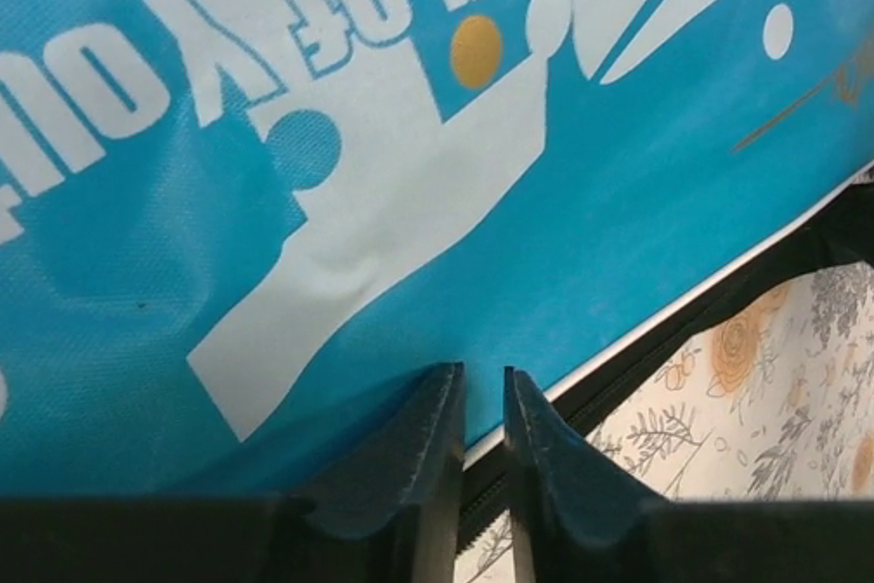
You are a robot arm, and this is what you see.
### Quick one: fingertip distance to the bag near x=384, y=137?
I'd put it at 0.060 m.

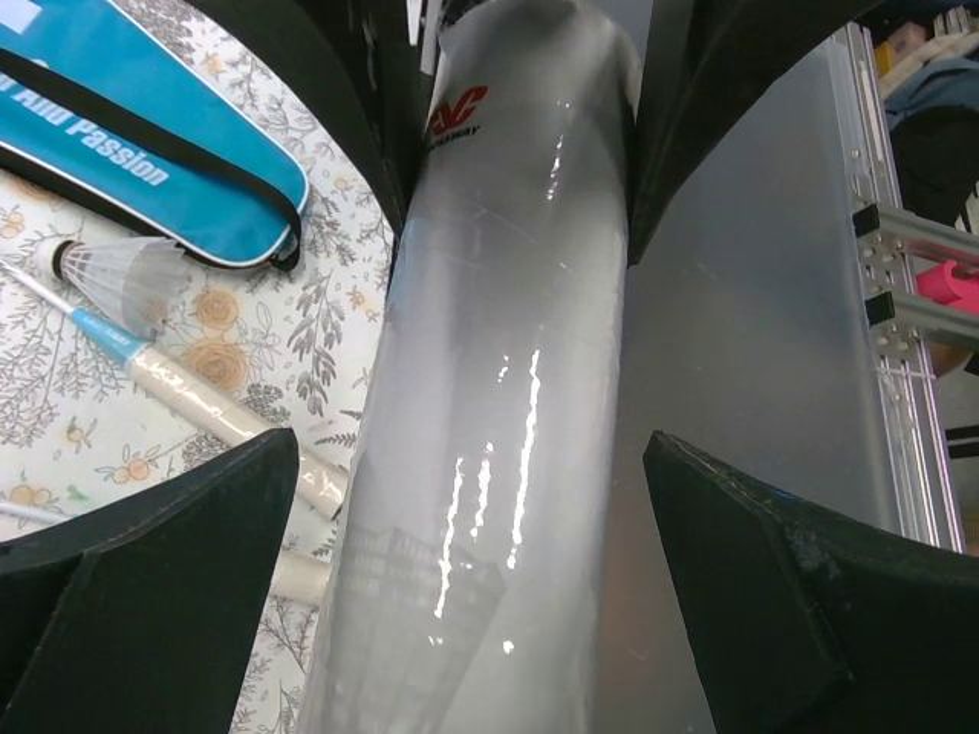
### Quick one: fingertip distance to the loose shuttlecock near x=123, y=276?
I'd put it at 0.289 m.

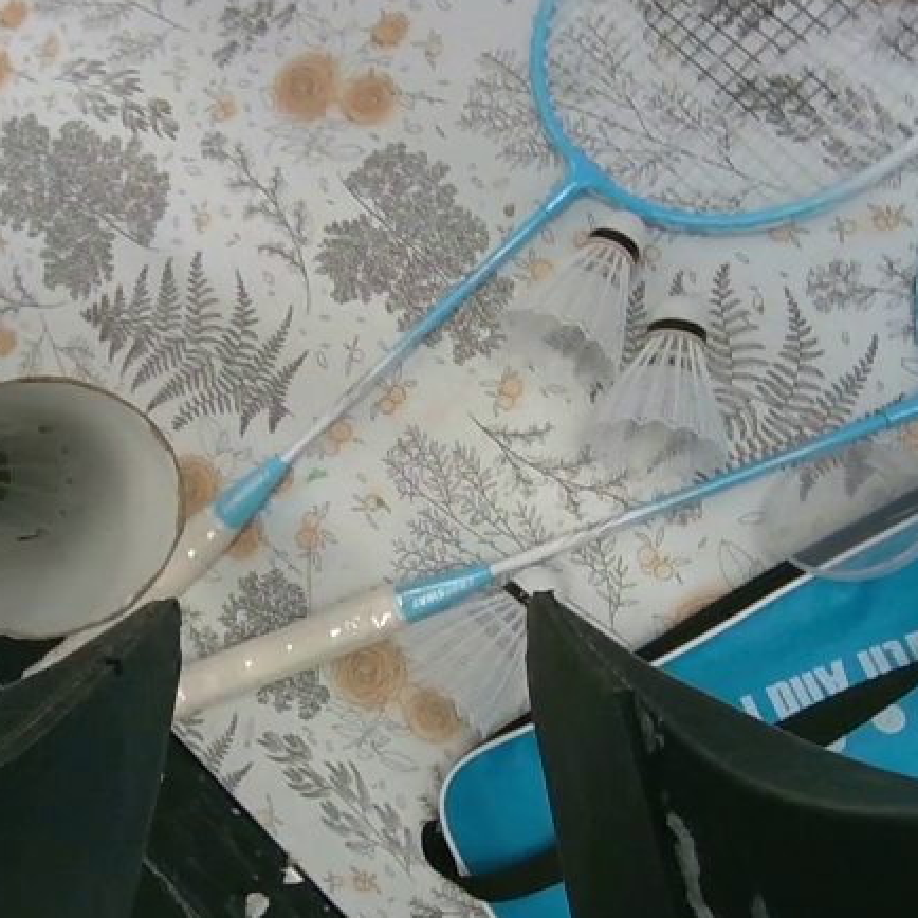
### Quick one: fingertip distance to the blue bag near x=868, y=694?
I'd put it at 0.290 m.

